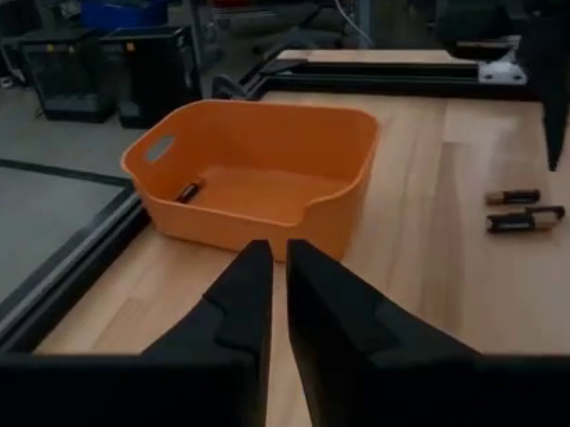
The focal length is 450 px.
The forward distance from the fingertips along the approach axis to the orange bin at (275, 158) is 35.1 centimetres.
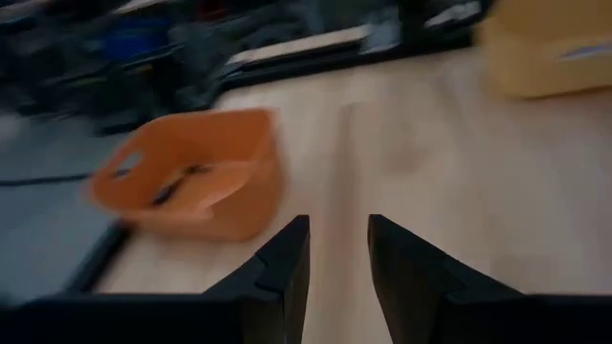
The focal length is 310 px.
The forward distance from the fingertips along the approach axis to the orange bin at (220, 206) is 14.8 centimetres.
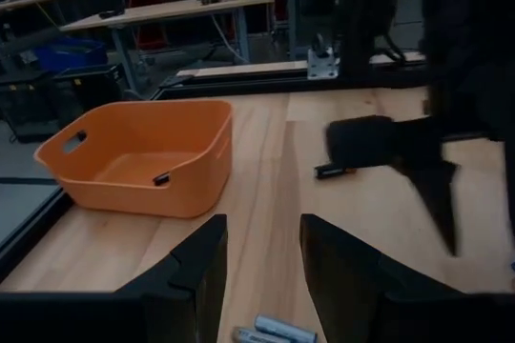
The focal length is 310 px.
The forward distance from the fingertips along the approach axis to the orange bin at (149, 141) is 32.6 centimetres.
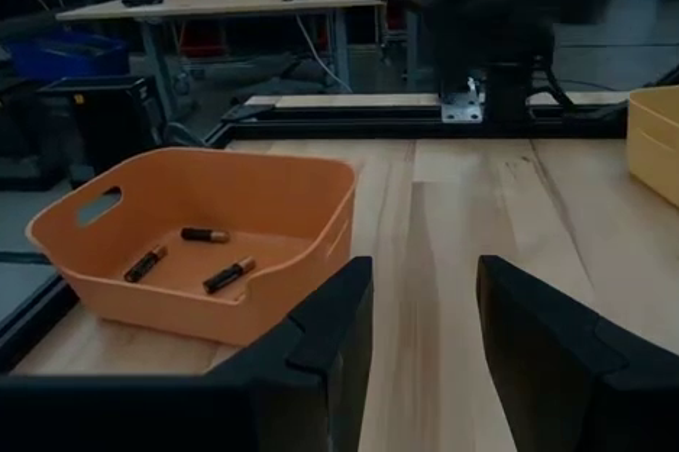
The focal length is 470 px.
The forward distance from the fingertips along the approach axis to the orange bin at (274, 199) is 26.8 centimetres.
